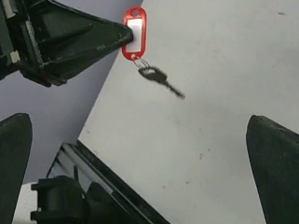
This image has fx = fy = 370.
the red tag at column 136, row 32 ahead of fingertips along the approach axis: 154 mm
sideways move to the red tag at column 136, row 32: 6 mm to the left
